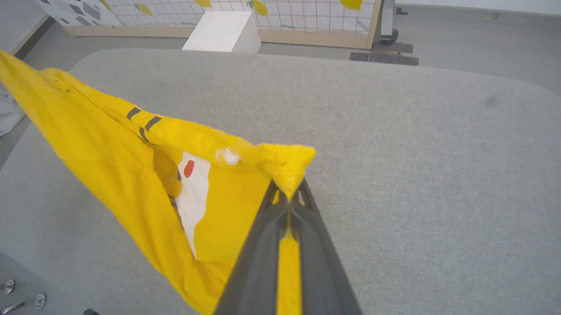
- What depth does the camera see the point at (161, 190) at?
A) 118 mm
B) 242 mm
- B
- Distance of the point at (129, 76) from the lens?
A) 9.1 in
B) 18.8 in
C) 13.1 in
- B
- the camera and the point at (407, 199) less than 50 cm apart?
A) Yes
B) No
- A
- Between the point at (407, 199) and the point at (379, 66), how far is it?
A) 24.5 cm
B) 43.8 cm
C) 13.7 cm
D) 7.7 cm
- A
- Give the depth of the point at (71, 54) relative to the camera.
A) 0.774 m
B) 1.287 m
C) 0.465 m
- B
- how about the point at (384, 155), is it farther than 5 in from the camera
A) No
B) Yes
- B
